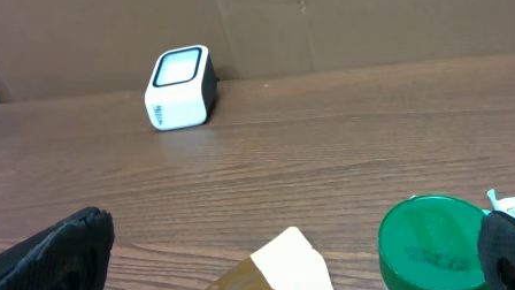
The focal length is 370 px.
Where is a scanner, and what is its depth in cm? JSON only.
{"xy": [181, 88], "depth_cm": 54.6}
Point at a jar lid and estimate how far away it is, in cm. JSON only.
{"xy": [432, 243], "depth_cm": 19.7}
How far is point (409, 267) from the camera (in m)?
0.19
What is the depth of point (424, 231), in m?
0.20
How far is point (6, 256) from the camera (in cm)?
6.5
